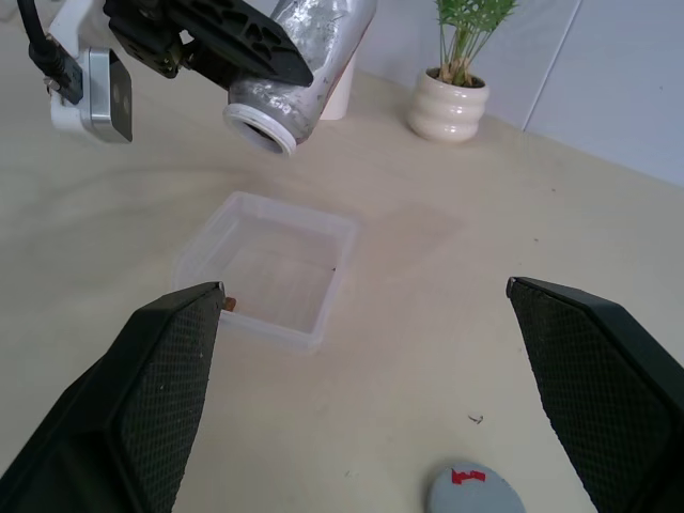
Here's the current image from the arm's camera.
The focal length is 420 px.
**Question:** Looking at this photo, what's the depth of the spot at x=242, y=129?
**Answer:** 25.0 centimeters

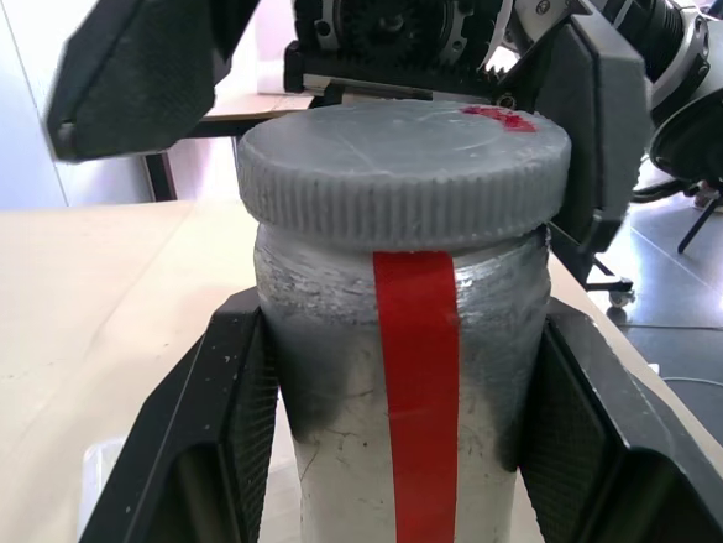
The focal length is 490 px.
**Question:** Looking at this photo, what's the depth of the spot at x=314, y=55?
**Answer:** 12.7 centimeters

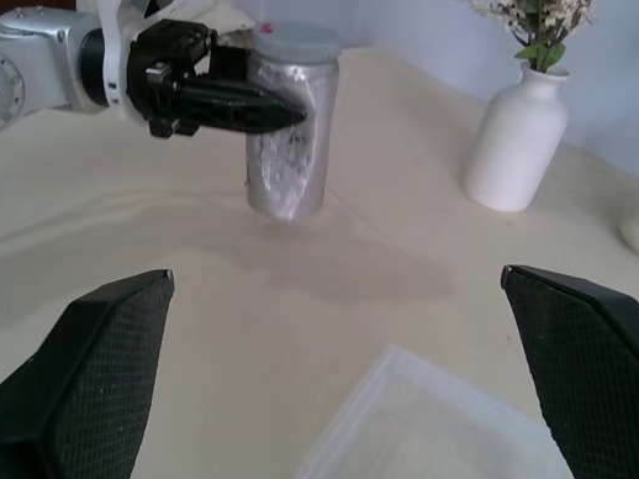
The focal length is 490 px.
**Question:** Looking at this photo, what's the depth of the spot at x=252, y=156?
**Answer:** 32.9 centimeters

